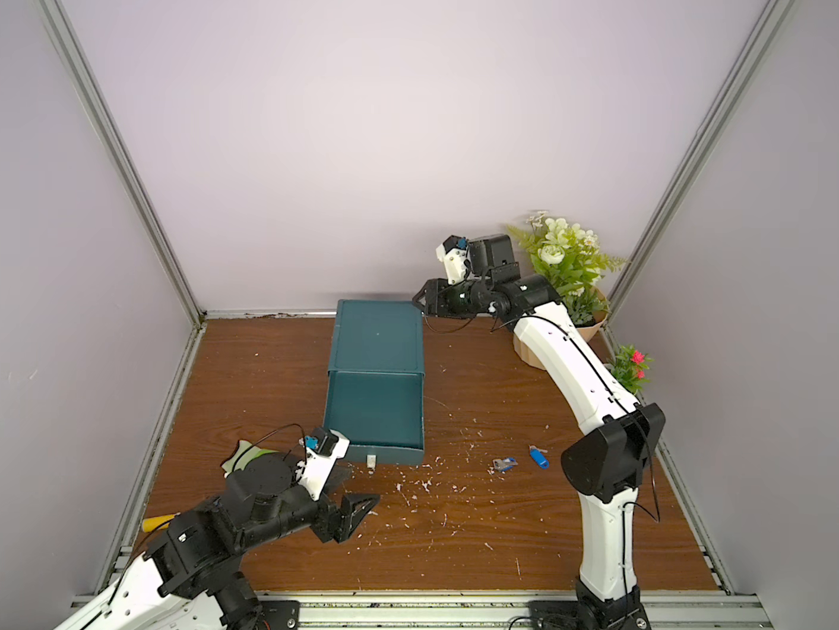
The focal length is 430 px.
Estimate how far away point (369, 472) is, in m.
0.934
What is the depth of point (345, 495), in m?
0.583
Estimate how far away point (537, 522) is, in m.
0.865
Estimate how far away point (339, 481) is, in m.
0.687
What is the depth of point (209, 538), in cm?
50.3
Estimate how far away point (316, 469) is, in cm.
58.1
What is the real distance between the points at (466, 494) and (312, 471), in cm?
44.7
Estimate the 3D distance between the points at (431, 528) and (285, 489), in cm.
45.8
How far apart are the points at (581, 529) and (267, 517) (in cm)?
46.3
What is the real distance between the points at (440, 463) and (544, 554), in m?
0.262
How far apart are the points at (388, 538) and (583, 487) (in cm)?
41.9
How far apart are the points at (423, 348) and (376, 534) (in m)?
0.379
